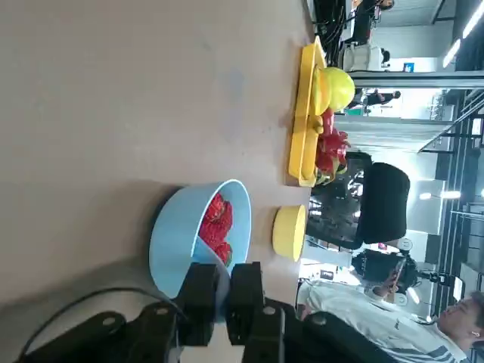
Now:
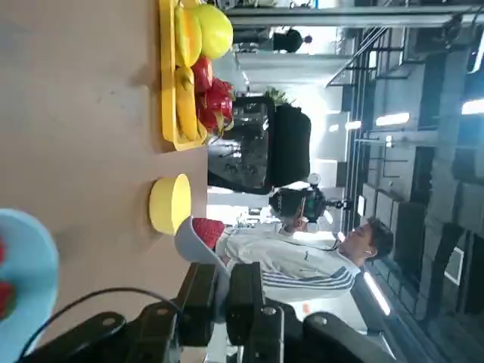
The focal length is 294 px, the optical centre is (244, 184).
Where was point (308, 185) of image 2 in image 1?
[397, 250]
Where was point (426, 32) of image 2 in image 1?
out of view
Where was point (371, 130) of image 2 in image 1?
[473, 202]
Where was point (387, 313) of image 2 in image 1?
out of view
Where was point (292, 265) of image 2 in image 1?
[379, 329]
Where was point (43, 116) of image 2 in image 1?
[240, 136]
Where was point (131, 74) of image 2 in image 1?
[280, 116]
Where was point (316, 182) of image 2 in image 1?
[407, 248]
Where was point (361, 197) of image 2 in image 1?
[457, 278]
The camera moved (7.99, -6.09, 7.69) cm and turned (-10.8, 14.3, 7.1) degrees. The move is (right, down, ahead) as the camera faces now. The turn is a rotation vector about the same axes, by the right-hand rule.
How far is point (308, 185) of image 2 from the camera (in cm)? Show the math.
In image 1: (397, 250)
Lens distortion: small
Without the rotation = (397, 250) rotated by (10.8, -14.3, -7.1) degrees = (314, 177)
Shift in y = 177 - 185 = -8 px, too small to triangulate
Depth ≈ 254.4 cm
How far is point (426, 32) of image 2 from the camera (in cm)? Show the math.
In image 1: out of view, so can't triangulate
Depth ≈ 489.3 cm
